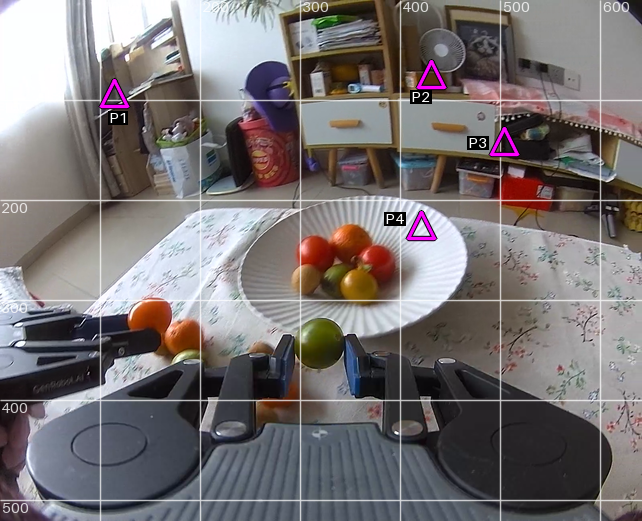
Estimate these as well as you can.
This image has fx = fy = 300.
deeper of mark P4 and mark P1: mark P1
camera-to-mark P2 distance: 84cm
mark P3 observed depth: 85cm
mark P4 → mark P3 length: 89cm
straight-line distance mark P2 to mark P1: 229cm
